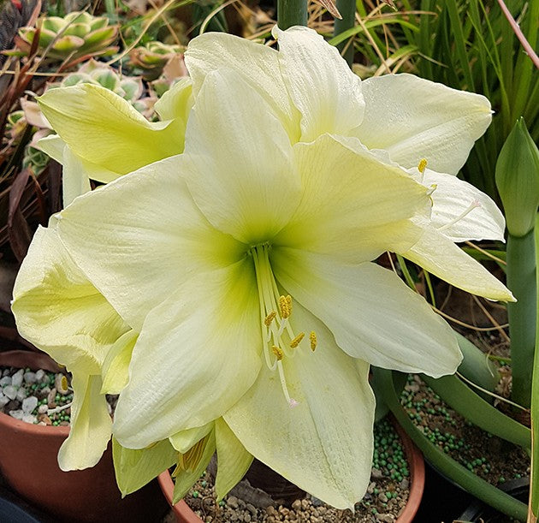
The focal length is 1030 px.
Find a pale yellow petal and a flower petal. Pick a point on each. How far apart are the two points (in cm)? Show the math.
Pale yellow petal: at (107, 128), depth ~ 43.2 cm
Flower petal: at (313, 423), depth ~ 42.7 cm
Gap in the image plane ~ 15.0 cm
Depth gap = 43.2 - 42.7 = 0.5 cm
Total distance = sqrt(gap in the image plane**2 + depth gap**2) = sqrt(15.0**2 + 0.5**2) = 15.0 cm
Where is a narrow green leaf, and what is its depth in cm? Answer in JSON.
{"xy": [478, 410], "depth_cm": 61.1}
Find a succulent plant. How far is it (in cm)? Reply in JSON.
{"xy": [70, 36], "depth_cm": 82.9}
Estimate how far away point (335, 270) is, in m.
0.439
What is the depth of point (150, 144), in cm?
44.2
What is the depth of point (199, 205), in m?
0.414
